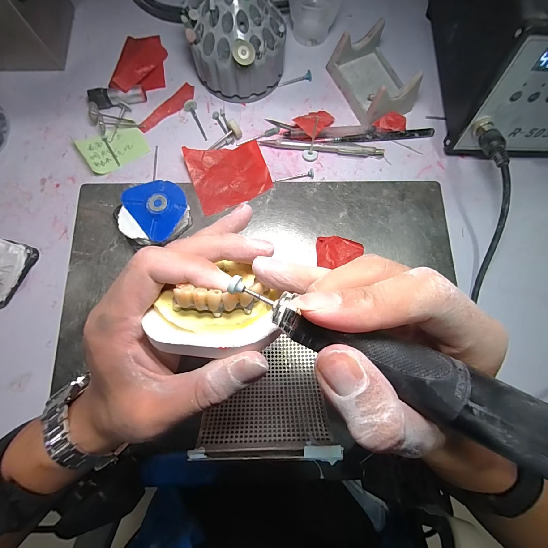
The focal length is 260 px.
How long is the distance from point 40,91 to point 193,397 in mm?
408

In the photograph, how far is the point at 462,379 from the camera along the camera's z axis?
9.3 centimetres

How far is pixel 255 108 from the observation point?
0.315 meters

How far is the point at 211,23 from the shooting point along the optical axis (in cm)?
25.8

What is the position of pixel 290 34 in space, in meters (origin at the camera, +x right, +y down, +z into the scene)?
(0.021, -0.302, 0.333)

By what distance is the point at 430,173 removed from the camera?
301 mm

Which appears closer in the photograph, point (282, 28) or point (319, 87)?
point (282, 28)

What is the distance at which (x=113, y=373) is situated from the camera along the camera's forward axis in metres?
0.128

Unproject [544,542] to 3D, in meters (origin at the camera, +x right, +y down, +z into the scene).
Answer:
(0.186, 0.185, 0.182)

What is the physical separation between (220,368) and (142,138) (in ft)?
0.968

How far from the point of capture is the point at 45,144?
0.982 feet

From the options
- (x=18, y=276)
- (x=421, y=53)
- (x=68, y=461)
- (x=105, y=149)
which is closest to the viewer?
(x=68, y=461)

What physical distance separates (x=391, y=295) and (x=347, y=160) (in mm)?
254

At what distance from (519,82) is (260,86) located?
9.65 inches

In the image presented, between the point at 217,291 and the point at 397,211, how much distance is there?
0.805 feet

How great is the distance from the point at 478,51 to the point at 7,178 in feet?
1.650

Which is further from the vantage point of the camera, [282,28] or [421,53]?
[421,53]

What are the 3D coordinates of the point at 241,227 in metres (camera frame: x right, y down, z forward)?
(-0.021, -0.030, 0.170)

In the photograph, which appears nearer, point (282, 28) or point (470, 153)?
point (282, 28)

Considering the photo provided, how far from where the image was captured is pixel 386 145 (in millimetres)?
305

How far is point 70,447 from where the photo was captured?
0.159m

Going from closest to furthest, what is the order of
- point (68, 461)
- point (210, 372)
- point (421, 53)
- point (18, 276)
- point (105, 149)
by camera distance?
point (210, 372) → point (68, 461) → point (18, 276) → point (105, 149) → point (421, 53)

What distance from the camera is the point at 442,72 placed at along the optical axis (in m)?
0.313
